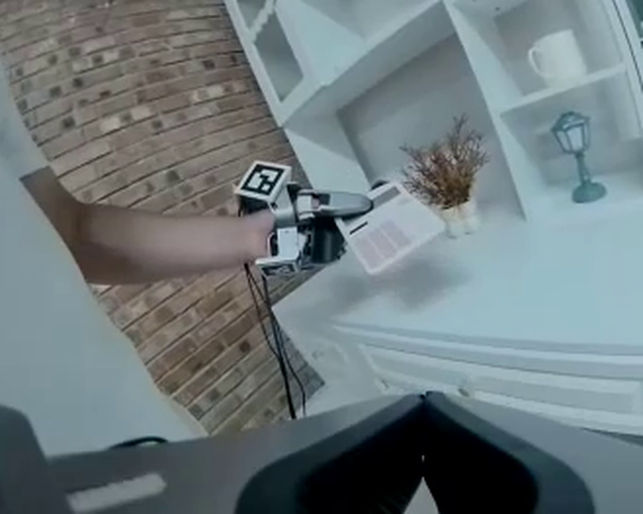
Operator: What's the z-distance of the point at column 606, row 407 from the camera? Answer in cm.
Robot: 21.5 cm
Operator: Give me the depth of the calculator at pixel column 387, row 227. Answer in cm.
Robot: 39.8 cm
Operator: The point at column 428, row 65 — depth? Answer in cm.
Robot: 76.6 cm
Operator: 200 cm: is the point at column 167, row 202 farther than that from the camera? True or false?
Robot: False
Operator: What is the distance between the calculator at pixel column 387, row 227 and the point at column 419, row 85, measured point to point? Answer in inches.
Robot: 27.3 in
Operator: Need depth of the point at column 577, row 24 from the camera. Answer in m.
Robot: 0.412 m
